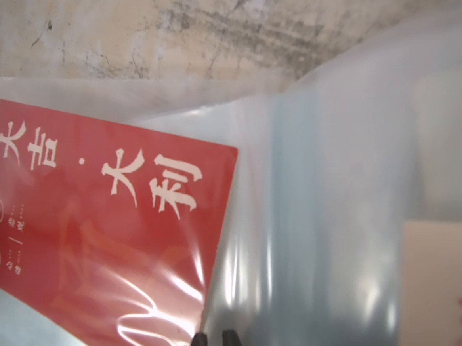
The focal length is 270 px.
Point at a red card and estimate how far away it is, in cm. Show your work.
Location: (100, 199)
Opposite edges: (73, 334), (116, 124)
Size in pixels = √((116 − 73)² + (334 − 124)²) = 214 px
True size ≈ 9.3 cm
Depth = focal length × true size / size in pixels = 270 × 9.3 / 214 = 11.7 cm
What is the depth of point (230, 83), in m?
0.10
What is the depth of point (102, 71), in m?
0.13
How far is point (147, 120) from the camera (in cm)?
11.2
